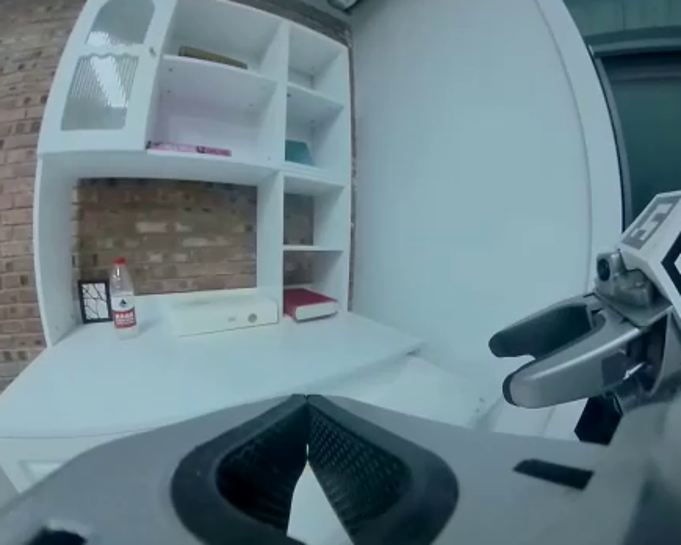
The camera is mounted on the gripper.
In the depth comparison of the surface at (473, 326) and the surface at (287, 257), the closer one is the surface at (473, 326).
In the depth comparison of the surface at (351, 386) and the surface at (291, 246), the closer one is the surface at (351, 386).
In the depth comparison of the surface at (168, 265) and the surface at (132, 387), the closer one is the surface at (132, 387).
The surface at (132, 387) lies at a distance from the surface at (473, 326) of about 104 centimetres.
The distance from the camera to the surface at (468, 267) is 87 centimetres.
